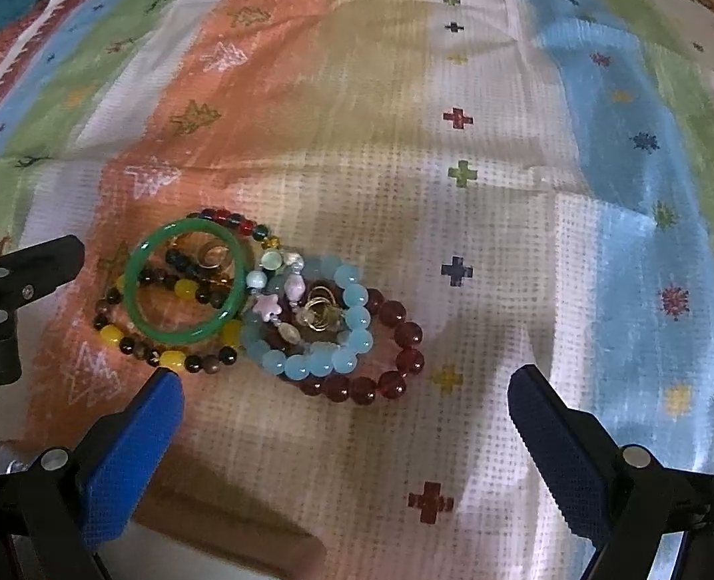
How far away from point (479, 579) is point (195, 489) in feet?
0.456

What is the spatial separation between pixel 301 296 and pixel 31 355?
0.573ft

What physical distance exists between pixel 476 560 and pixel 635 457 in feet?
0.376

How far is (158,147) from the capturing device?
252 mm

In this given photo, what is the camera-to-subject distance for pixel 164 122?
26.6 centimetres

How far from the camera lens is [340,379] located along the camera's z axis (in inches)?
7.39

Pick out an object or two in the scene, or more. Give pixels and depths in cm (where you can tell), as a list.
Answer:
- striped cloth (486, 200): 21.4 cm
- green bangle (185, 287)
- tray (300, 567): 11.4 cm

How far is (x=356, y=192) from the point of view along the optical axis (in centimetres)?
22.5

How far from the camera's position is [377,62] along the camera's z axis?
0.269 metres

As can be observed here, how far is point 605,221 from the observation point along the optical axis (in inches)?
8.06

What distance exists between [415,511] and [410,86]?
25.7cm

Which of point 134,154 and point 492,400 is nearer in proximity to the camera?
point 492,400

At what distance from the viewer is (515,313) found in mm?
195

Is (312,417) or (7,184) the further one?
(7,184)

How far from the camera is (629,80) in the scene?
26.0cm

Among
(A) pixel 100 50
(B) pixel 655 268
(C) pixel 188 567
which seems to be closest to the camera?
(C) pixel 188 567

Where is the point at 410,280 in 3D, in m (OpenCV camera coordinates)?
(0.027, -0.005, 0.207)

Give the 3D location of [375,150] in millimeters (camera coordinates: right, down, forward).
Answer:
(11, -80, 224)
